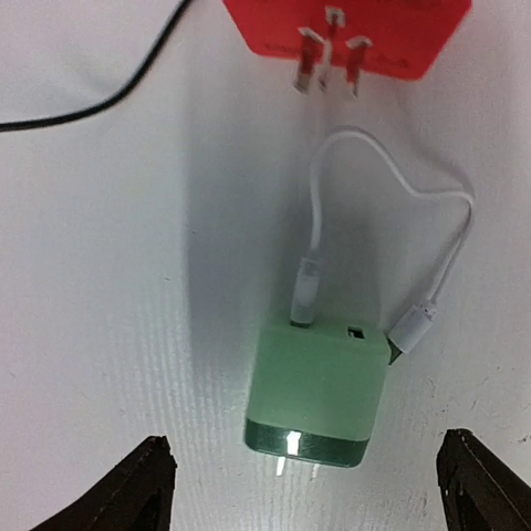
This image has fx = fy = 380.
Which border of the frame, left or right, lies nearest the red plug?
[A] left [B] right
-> B
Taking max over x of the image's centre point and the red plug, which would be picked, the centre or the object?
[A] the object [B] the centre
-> A
